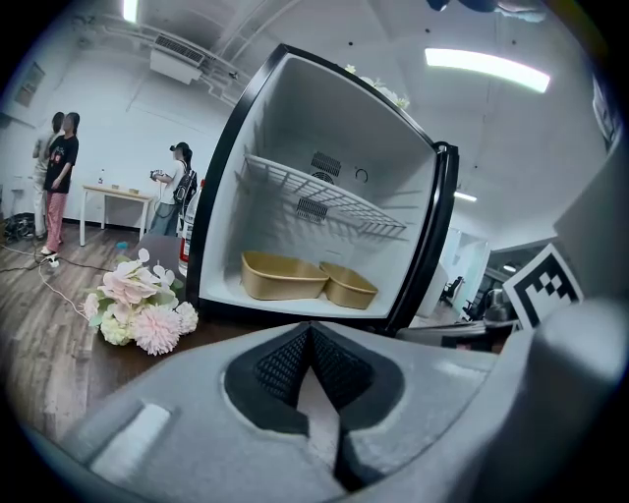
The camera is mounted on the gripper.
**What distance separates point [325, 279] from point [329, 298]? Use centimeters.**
Approximately 5 cm.

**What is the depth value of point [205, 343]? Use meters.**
Roughly 0.16 m from the viewpoint.

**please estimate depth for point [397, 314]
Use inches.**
Around 12 in.

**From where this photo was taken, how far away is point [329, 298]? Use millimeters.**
It's 300 mm away.

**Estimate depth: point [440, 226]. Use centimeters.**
26 cm or so.

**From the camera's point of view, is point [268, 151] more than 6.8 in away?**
Yes

